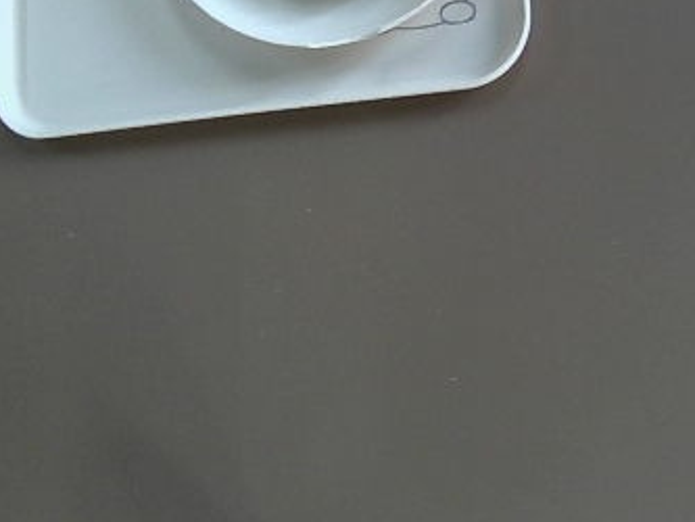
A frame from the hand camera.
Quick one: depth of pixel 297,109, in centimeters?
About 50.1 centimeters from the camera.

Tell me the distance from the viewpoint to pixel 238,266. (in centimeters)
Maybe 50.9 centimeters.

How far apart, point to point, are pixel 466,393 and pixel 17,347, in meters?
Somewhere around 0.255 meters.

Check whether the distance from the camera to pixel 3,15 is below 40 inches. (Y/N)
Y

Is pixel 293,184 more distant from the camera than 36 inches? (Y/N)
N

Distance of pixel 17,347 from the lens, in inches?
The camera is 22.0 inches from pixel 17,347.

